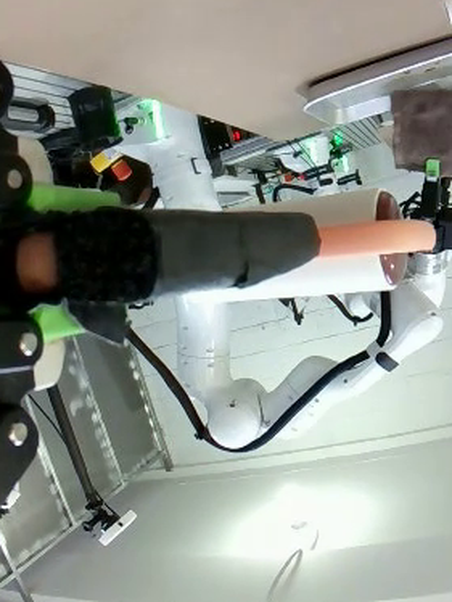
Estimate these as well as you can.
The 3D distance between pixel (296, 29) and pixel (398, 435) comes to 161 in.
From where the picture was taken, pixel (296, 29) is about 22 in away.
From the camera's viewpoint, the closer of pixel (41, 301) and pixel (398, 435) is pixel (41, 301).
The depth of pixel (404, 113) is 36 in.
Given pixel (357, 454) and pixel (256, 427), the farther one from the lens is pixel (357, 454).
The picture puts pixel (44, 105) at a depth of 38 in.
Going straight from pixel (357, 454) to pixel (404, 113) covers 149 in.
